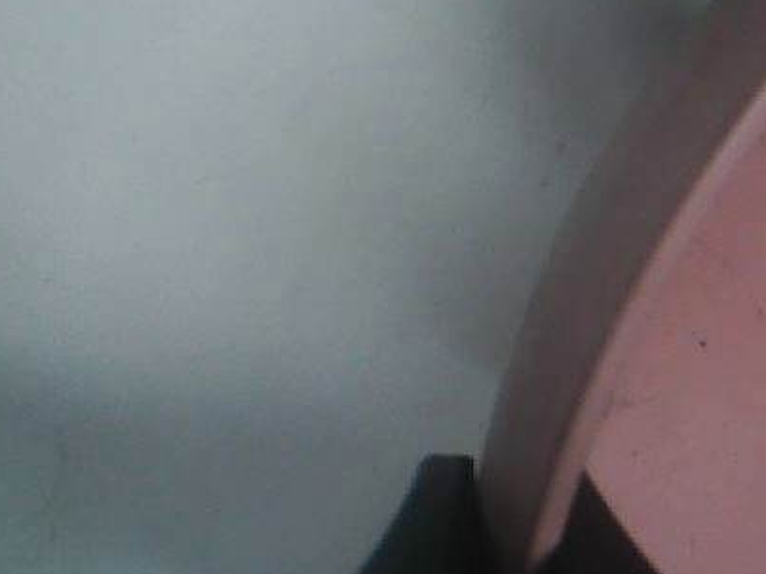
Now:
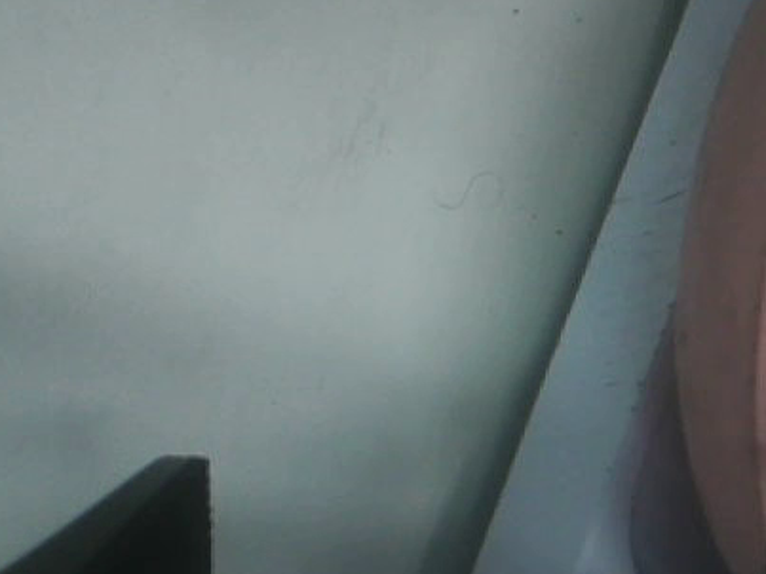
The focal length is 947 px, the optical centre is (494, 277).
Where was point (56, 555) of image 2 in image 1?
on the gripper
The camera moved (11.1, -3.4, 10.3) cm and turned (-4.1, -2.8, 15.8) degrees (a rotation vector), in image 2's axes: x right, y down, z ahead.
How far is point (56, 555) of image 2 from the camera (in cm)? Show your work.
Match in image 1: it moves with the camera, so can't triangulate
Estimated depth ≈ 9.0 cm
